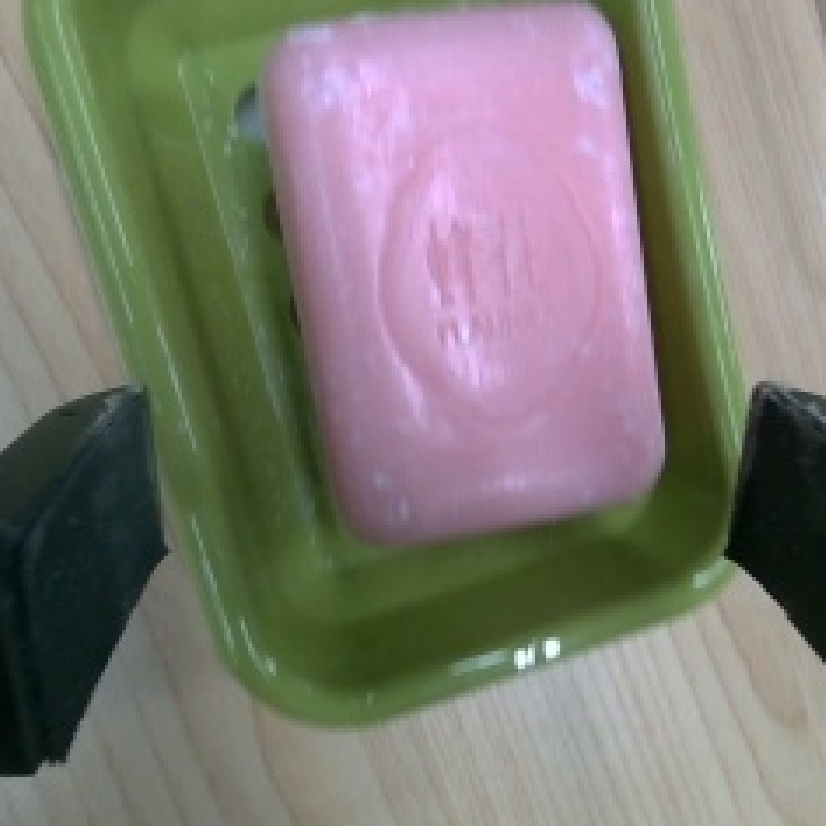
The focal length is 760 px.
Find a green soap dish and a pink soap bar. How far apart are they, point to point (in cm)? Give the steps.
Green soap dish: at (362, 628), depth ≈ 12.5 cm
Pink soap bar: at (446, 117), depth ≈ 10.5 cm
Gap across the image ≈ 7.8 cm
Depth gap = 12.5 - 10.5 = 2.0 cm
Straight-line distance = √(gap across the image² + depth gap²) = √(7.8² + 2.0²) = 8.1 cm
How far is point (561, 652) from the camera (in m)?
0.123
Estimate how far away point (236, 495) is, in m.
0.116
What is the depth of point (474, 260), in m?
0.108
